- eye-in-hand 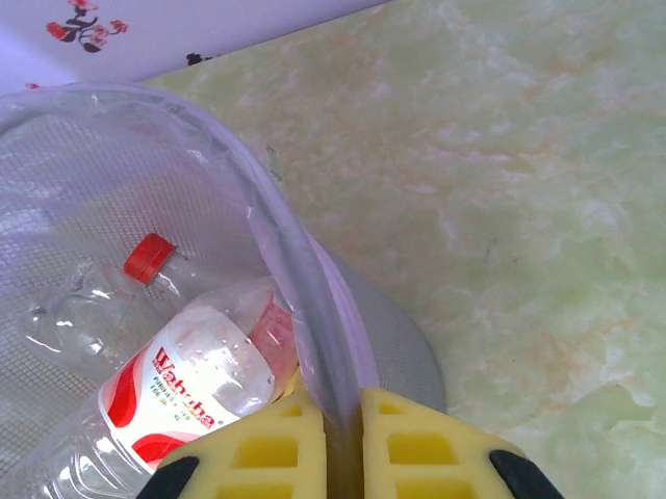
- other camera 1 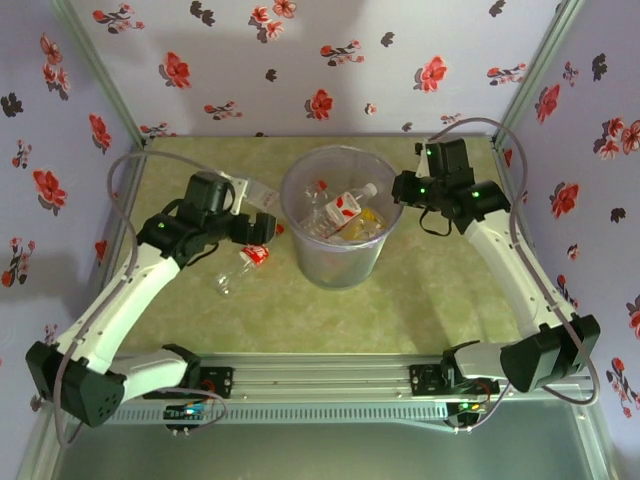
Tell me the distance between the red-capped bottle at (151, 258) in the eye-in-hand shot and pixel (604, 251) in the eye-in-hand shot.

roughly 32.6 cm

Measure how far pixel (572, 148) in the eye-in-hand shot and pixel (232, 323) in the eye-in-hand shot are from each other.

roughly 31.4 cm

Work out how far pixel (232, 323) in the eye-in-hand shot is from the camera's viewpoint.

roughly 18.9 cm

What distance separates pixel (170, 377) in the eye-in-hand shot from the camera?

roughly 17.3 cm

